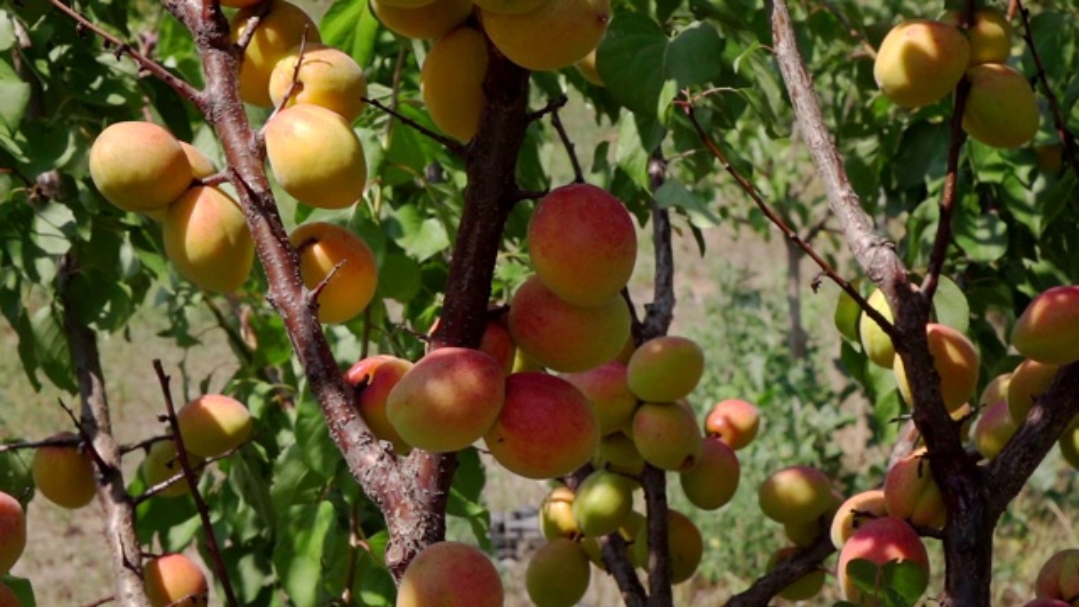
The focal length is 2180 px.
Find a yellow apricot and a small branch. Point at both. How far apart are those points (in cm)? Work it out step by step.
Yellow apricot: at (456, 81), depth ≈ 88.1 cm
Small branch: at (422, 128), depth ≈ 87.1 cm
Difference in the image plane ≈ 2.4 cm
Depth difference = 88.1 − 87.1 = 1.0 cm
Distance = √(difference in the image plane² + depth difference²) = √(2.4² + 1.0²) = 2.6 cm
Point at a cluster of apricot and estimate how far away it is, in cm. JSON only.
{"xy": [955, 59], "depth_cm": 114.7}
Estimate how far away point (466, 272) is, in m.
0.860
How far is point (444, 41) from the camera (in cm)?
88.8
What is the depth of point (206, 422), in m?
1.338
